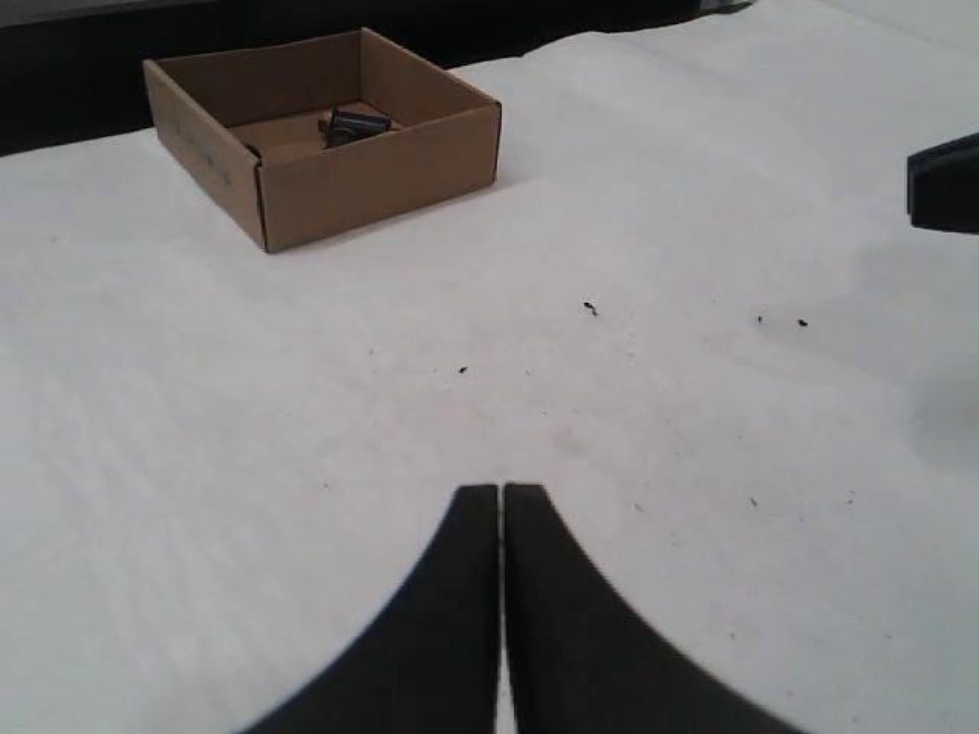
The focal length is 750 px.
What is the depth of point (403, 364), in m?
0.324
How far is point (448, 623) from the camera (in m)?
0.077
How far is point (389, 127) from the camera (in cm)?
47.2
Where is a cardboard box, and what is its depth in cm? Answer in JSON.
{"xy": [263, 98], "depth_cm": 48.9}
